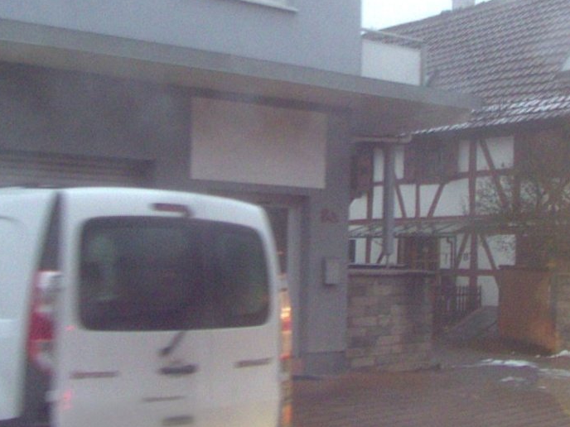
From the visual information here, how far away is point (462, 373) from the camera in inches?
447

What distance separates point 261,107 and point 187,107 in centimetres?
100

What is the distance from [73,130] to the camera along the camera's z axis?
28.0 ft

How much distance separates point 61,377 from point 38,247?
605mm

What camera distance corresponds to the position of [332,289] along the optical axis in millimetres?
10440

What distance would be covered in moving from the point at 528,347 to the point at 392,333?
6.33 meters

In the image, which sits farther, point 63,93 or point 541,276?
point 541,276

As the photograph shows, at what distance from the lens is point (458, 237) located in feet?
66.7

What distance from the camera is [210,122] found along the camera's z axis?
9.49 meters

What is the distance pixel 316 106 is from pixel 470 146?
1067 cm

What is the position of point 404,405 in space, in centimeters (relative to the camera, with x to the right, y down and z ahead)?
(120, 188, 837)

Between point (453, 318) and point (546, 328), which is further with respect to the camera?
point (453, 318)

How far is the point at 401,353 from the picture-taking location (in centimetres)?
1143

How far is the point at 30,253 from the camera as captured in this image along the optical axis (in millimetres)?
3818

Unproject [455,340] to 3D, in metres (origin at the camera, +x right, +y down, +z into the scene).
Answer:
(3.61, 2.63, 17.81)

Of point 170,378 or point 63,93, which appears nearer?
point 170,378

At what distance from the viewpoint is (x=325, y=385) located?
9.13m

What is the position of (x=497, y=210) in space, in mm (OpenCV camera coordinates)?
(4871, -40, 19612)

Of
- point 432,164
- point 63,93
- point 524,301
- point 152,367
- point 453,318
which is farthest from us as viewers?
point 432,164

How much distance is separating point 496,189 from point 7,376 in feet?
46.5

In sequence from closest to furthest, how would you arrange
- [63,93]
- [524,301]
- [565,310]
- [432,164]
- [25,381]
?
[25,381], [63,93], [565,310], [524,301], [432,164]

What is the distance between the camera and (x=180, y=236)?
13.7 feet

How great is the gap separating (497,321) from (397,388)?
978 cm
